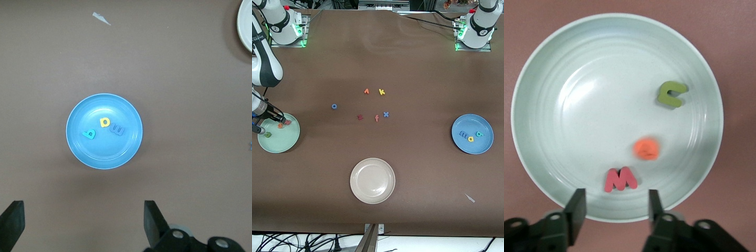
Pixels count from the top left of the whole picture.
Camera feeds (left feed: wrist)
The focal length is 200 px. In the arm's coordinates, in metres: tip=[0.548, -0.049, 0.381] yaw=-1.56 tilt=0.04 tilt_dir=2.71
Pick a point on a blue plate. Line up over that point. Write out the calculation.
Blue plate: pixel (85, 152)
Spot straight below the gripper: (96, 133)
Gap right in the image ≈ -0.030 m
Gap up in the image ≈ -0.051 m
Image right, in the arm's axes = (cos(yaw), sin(yaw)) = (cos(-1.56), sin(-1.56)) = (0.011, -1.000)
Image up, in the arm's axes = (-sin(yaw), cos(yaw)) = (1.000, 0.011)
Move = gap right × image right + gap up × image up = -0.030 × (0.011, -1.000) + (-0.051) × (1.000, 0.011) = (-0.051, 0.029) m
Goal = tip + move = (0.548, -0.049) + (-0.051, 0.029) = (0.497, -0.020) m
Distance to move = √((-0.051)² + 0.029²) = 0.059 m
Lined up before moving (within 0.02 m)? 0.059 ≥ 0.02, so no
